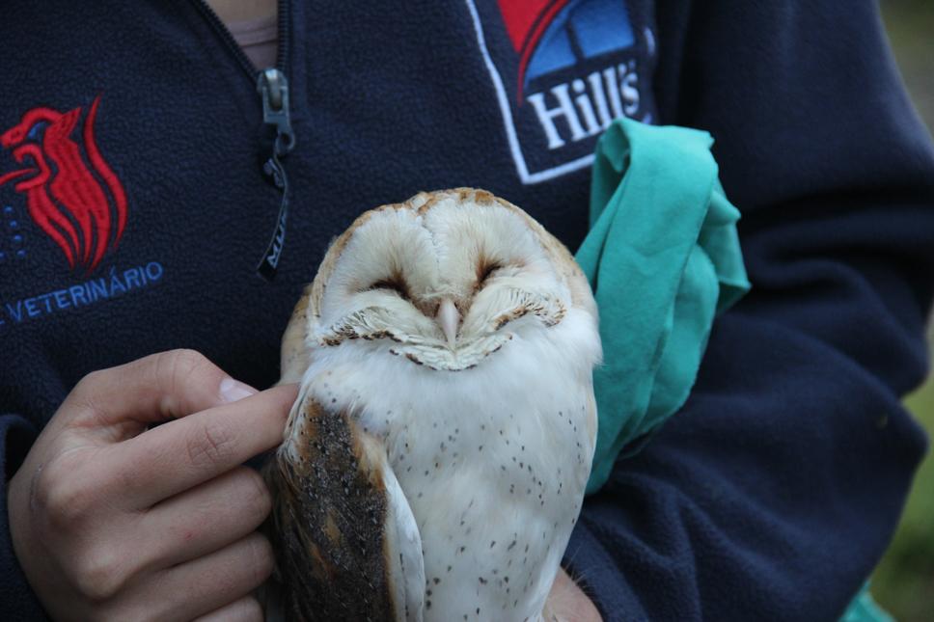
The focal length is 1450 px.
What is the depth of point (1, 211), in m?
0.44
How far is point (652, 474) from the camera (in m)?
0.50
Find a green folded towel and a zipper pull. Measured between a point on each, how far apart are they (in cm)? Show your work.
Green folded towel: pixel (654, 275), depth ≈ 45.7 cm
Zipper pull: pixel (272, 164), depth ≈ 46.3 cm
Difference in the image plane ≈ 12.6 cm
Depth difference = 46.3 - 45.7 = 0.6 cm
Distance = √(difference in the image plane² + depth difference²) = √(12.6² + 0.6²) = 12.6 cm
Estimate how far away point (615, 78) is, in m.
0.51
